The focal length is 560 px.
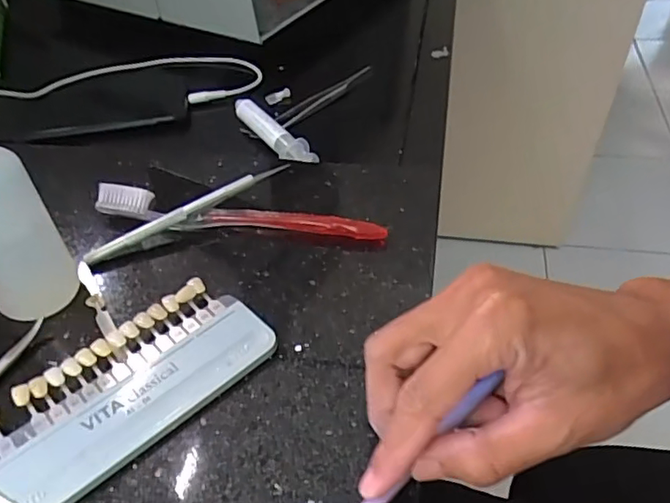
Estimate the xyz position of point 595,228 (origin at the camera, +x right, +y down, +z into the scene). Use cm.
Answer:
(65.6, -5.6, 143.2)

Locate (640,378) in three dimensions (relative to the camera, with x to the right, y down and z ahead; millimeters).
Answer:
(114, 48, 208)

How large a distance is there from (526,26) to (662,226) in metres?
0.69

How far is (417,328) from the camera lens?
22.9cm

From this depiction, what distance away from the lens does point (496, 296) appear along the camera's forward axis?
0.678ft

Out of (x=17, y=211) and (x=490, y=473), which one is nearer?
(x=490, y=473)

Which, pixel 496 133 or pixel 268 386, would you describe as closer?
pixel 268 386

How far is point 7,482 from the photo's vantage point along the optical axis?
23.2 cm

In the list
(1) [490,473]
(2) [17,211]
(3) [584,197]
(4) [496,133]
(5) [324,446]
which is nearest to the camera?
(1) [490,473]

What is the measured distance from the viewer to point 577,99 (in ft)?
4.19

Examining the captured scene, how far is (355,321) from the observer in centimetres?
30.0

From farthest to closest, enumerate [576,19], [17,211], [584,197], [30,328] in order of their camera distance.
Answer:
1. [584,197]
2. [576,19]
3. [30,328]
4. [17,211]

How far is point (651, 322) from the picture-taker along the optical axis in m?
0.22

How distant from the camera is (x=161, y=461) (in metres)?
0.24

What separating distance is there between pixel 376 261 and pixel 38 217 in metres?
0.19

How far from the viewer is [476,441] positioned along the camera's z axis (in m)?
0.21

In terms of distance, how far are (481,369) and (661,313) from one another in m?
0.08

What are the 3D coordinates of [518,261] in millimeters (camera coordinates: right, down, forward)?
(460, 27, 1414)

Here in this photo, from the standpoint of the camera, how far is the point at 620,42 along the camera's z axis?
46.02 inches

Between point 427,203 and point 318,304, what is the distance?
10.9 centimetres

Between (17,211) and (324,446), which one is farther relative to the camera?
(17,211)
